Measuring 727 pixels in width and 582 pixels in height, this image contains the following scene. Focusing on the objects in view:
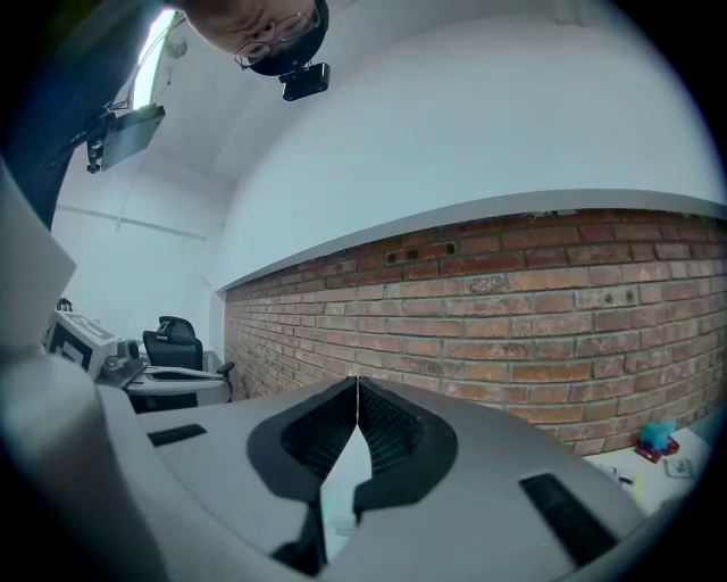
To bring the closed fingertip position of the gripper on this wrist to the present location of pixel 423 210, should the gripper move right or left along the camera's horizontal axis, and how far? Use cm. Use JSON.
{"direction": "right", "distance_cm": 16.3}

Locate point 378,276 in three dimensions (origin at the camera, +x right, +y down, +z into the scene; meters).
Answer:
(0.068, -0.071, 0.606)

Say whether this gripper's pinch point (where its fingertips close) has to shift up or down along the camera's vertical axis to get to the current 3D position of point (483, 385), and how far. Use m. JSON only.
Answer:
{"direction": "down", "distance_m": 0.185}

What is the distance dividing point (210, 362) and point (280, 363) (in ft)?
4.335

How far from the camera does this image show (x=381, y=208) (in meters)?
0.455

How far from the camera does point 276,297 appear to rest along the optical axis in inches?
41.00

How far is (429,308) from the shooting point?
0.489m

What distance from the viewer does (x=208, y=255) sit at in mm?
1871

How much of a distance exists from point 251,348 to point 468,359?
57.66 inches

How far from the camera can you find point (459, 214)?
372mm

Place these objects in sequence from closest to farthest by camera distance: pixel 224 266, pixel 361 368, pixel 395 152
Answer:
pixel 395 152 → pixel 361 368 → pixel 224 266

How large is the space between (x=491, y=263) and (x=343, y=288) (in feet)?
1.723

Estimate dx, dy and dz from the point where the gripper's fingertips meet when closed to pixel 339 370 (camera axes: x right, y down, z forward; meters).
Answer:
(-0.077, 0.245, 0.562)

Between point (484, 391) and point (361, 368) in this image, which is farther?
point (361, 368)

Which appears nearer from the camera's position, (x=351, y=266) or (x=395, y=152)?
(x=395, y=152)

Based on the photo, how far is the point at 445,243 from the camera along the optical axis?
0.476m

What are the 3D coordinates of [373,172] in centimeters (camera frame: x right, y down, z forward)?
(4.4, -40.5, 48.6)

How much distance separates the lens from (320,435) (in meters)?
0.066

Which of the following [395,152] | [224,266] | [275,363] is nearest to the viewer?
[395,152]

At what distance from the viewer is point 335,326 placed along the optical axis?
705mm

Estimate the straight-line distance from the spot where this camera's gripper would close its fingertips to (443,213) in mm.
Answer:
433

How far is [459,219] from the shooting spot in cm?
40.3

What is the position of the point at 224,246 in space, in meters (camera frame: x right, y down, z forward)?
(-1.644, -0.619, 1.734)

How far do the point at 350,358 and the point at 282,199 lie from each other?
91.7 centimetres

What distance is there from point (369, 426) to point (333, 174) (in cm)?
78.2

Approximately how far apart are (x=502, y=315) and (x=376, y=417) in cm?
46.4

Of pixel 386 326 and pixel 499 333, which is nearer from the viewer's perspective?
pixel 499 333
